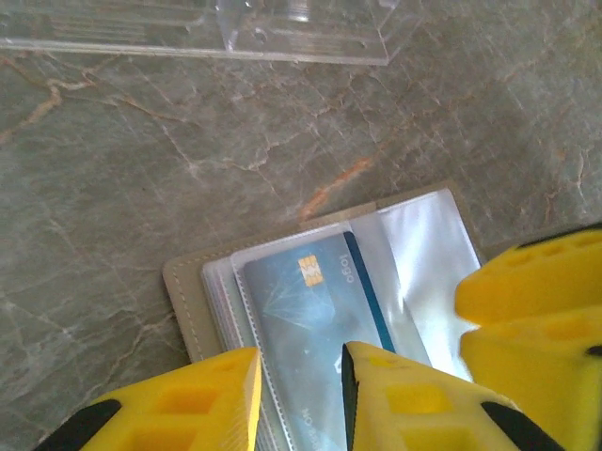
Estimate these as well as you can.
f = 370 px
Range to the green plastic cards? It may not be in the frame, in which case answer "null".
null

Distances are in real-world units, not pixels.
how far apart the spot at pixel (285,308) and the spot at pixel (322,250)
about 2.9 centimeters

Is the spot at pixel (22,329) or is the blue card the farther one from the camera? It may not be in the frame, in which case answer "null".
the blue card

What distance separates the spot at pixel (225,333) from the camera?
about 13.1 centimeters

